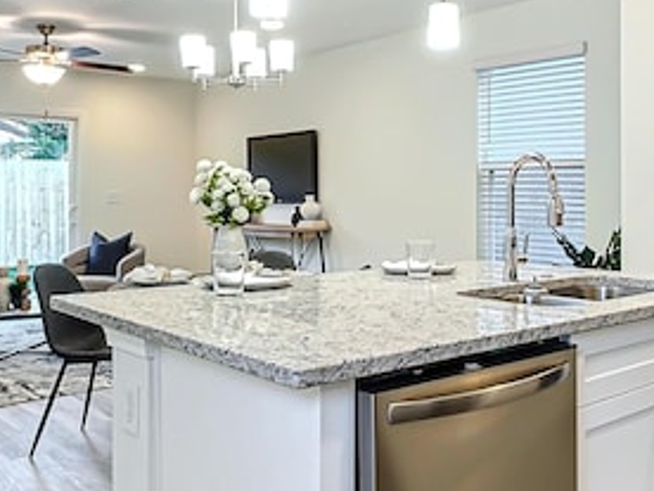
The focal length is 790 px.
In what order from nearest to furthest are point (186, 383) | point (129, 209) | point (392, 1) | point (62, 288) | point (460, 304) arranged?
point (186, 383) < point (460, 304) < point (62, 288) < point (392, 1) < point (129, 209)

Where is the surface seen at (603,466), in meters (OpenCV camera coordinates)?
(0.69, 0.54, 1.95)

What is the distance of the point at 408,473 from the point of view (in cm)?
149

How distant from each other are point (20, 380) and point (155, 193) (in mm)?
3690

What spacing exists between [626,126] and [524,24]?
5.42 ft

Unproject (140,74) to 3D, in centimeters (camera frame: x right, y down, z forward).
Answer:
(-198, -185, 845)

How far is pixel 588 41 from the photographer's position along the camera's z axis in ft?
15.6

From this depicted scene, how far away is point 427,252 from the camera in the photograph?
2.86 meters

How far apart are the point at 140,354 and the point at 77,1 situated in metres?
3.95

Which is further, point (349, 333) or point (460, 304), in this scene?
point (460, 304)

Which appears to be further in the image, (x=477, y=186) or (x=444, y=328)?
(x=477, y=186)

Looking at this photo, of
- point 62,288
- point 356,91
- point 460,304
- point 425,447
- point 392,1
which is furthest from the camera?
point 356,91

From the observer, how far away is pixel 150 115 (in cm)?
866

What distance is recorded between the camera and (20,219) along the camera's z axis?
8025mm

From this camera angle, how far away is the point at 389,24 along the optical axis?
5900 millimetres

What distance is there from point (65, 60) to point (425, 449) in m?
4.93

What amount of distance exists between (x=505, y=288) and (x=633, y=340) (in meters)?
0.55

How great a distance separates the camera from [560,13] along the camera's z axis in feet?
16.2

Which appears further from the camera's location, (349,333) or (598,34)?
(598,34)

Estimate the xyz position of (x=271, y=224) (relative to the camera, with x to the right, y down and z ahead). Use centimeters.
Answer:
(-51, -22, 747)

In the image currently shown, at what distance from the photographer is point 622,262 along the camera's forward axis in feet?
13.1

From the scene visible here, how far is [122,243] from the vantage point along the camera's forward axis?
7327mm

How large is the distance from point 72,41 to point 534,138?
12.8ft
